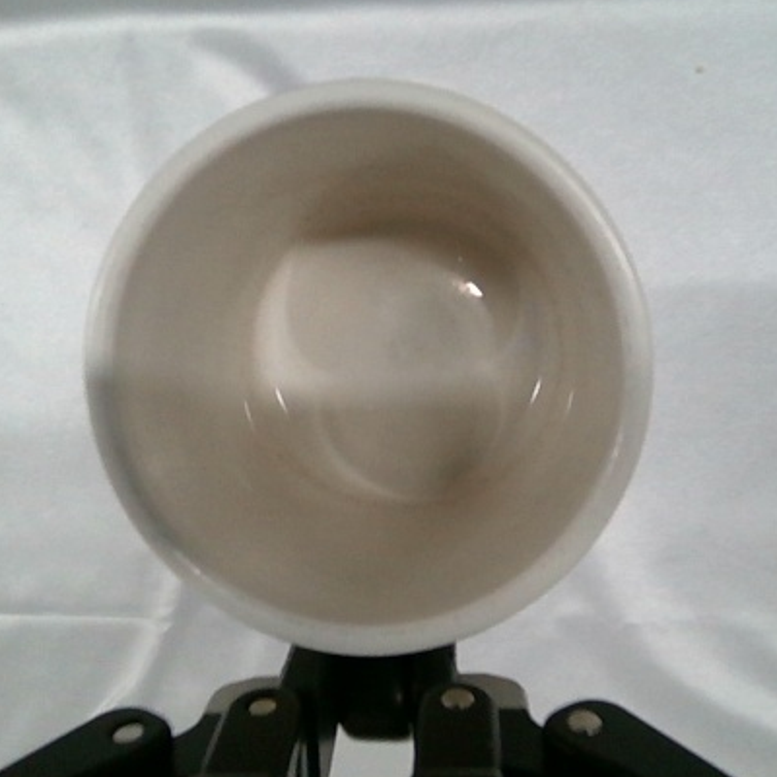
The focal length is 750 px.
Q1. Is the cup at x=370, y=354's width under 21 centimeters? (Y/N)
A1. Y

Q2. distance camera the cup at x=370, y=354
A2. 19.9 centimeters

